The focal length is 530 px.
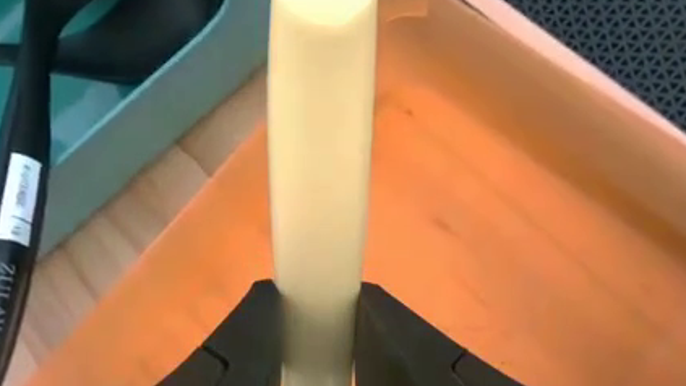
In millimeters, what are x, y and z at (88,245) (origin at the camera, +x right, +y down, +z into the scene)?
(-144, 30, 280)

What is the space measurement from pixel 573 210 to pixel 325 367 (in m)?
0.185

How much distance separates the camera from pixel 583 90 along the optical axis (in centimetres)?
20.3

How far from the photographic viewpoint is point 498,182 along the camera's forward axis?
10.26 inches

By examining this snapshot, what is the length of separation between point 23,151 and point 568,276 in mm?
240

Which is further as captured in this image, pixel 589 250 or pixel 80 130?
pixel 80 130

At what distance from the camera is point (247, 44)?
10.31 inches

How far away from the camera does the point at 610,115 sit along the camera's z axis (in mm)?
203

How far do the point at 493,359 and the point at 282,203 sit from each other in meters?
0.181

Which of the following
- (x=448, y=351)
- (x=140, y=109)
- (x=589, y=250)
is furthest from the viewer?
(x=589, y=250)

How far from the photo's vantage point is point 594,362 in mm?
237

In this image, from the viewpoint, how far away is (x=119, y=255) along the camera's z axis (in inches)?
10.87

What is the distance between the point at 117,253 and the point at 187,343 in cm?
6.5

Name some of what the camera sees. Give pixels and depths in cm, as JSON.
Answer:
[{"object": "knife", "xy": [321, 164], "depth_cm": 9.4}]

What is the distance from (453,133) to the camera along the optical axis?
0.268 m

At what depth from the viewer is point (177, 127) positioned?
267 millimetres

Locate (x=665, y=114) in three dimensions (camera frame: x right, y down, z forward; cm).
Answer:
(23.7, -5.8, 42.3)

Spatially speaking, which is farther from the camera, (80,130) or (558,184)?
(80,130)
